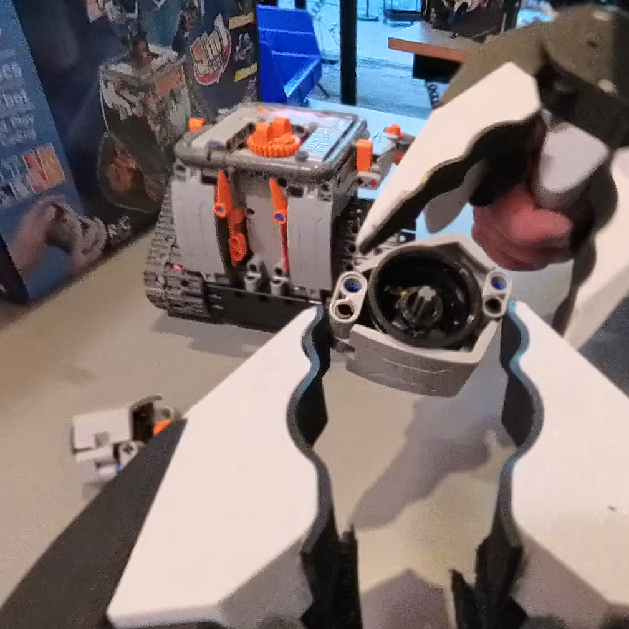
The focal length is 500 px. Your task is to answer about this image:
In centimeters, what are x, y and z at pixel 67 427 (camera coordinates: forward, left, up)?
(29.2, 12.3, -6.2)

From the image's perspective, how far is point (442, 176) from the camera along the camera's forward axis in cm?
18.6

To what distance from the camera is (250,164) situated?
281mm

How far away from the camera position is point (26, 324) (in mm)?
366

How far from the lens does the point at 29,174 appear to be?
35.9cm

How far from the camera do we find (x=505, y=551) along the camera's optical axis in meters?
0.07

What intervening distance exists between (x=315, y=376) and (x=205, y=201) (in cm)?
21.3

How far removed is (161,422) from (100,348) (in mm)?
104

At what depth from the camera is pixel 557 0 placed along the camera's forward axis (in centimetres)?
229.8

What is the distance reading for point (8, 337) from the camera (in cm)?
35.7

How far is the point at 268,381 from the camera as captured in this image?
104mm

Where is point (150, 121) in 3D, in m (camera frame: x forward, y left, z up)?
(0.435, 0.116, 0.144)

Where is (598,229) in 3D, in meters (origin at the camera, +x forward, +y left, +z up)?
(0.165, -0.102, 0.030)

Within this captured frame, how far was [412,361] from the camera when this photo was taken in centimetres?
12.5
